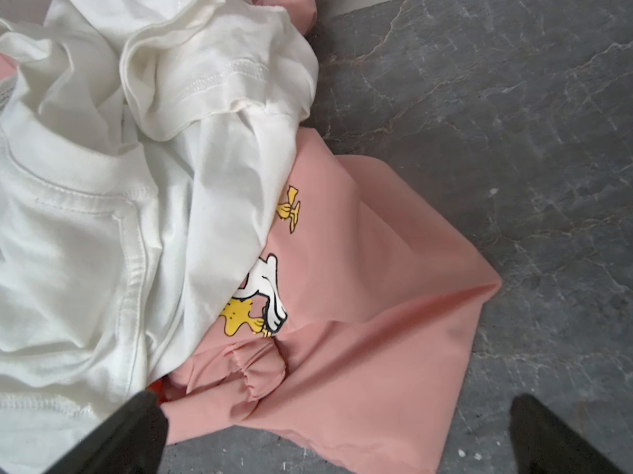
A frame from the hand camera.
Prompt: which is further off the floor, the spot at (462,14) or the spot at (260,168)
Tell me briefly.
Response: It's the spot at (260,168).

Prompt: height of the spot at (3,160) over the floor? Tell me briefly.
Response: It's 0.135 m up.

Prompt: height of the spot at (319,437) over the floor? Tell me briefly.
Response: It's 0.018 m up.

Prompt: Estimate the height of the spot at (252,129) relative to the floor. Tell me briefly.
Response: It's 0.077 m up.

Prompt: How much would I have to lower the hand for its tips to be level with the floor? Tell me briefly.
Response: The tips are 0.116 m up.

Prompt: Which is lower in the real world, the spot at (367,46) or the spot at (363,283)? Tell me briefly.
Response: The spot at (367,46) is lower.

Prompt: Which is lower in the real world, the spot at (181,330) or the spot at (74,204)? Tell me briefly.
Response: The spot at (181,330) is lower.

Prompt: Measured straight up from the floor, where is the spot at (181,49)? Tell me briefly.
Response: It's 0.098 m up.

